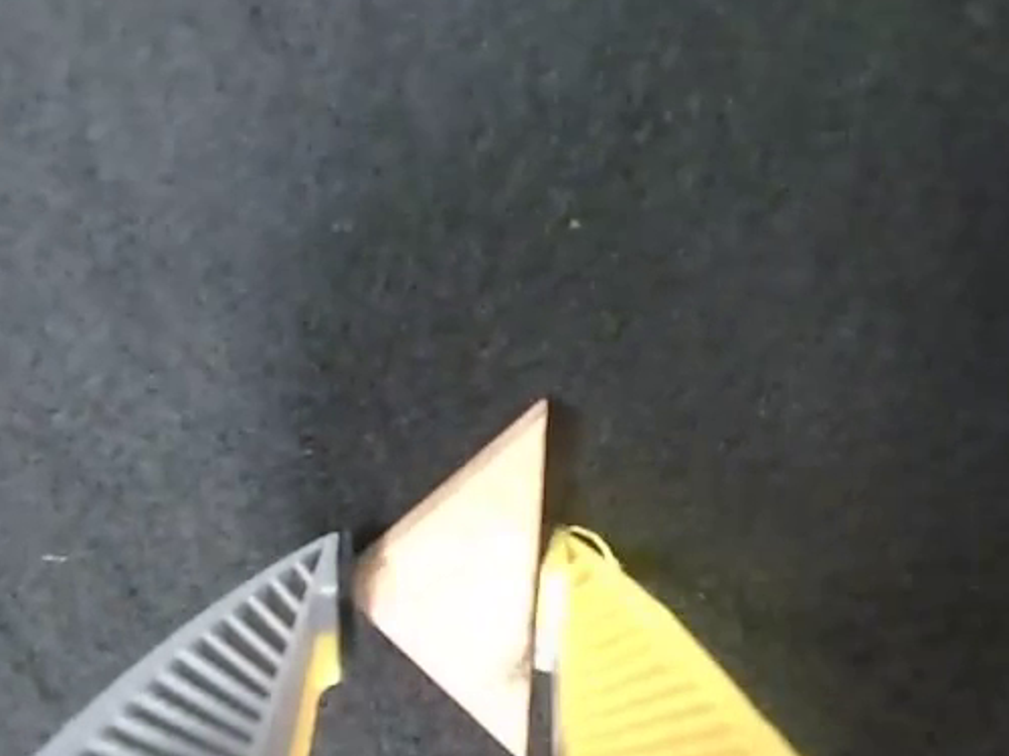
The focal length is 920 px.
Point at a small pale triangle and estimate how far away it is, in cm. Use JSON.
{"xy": [464, 567], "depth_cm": 11.7}
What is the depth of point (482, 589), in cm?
11.7
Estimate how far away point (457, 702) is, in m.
0.126
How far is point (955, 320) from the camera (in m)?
0.106
